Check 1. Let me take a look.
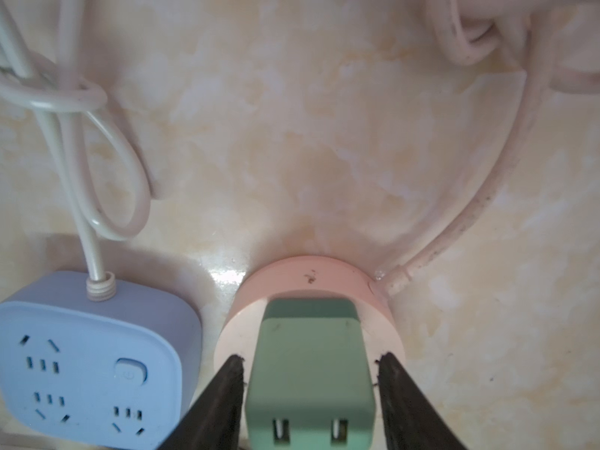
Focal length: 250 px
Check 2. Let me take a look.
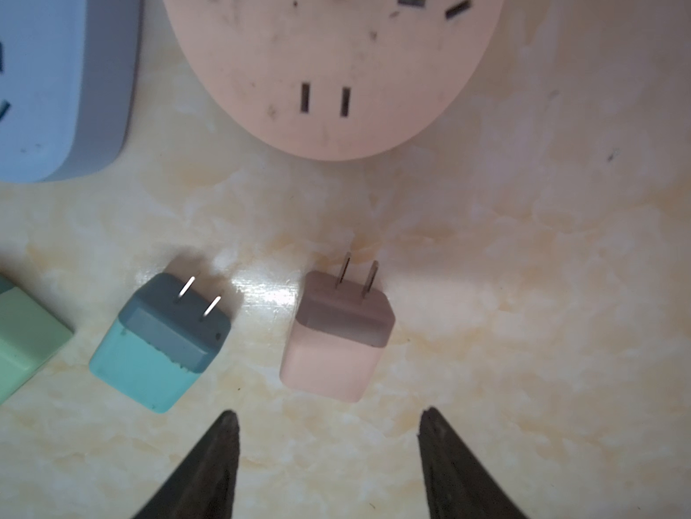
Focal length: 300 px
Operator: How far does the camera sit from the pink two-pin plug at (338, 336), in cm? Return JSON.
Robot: {"value_cm": 12.3}
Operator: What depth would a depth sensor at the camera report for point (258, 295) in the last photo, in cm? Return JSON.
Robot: {"value_cm": 14.4}
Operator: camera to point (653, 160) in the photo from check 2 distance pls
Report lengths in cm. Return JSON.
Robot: {"value_cm": 13.9}
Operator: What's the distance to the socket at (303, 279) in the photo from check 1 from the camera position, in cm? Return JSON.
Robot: {"value_cm": 11.9}
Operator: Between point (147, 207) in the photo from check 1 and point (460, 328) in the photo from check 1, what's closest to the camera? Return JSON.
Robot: {"value": "point (147, 207) in the photo from check 1"}
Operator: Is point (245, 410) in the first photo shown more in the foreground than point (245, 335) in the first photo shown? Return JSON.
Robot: {"value": true}
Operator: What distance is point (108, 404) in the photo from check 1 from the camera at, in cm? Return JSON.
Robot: {"value_cm": 14.3}
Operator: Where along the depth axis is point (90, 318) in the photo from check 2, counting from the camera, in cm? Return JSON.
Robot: {"value_cm": 14.0}
